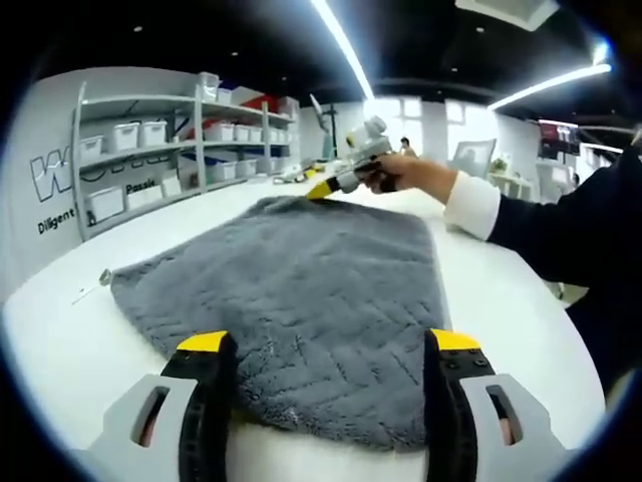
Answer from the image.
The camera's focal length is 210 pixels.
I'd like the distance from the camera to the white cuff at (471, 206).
roughly 27.8 centimeters

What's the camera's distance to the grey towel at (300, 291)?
roughly 15.7 centimeters

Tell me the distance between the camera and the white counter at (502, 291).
roughly 15.3 centimeters

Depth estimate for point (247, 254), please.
roughly 21.3 centimeters

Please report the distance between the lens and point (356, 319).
roughly 12.9 centimeters

